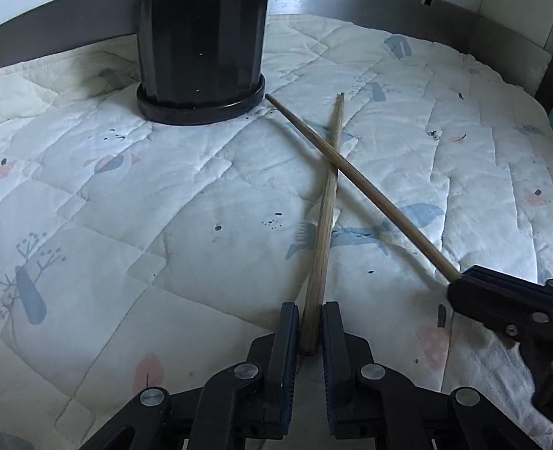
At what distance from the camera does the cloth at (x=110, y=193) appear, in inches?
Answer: 6.6 in
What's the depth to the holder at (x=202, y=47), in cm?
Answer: 18.3 cm
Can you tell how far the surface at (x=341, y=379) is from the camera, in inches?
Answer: 3.0 in
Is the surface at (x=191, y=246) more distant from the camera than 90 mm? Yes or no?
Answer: yes
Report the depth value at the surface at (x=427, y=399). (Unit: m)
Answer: 0.067 m
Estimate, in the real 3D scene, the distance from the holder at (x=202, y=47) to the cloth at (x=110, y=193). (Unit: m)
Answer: 0.114 m
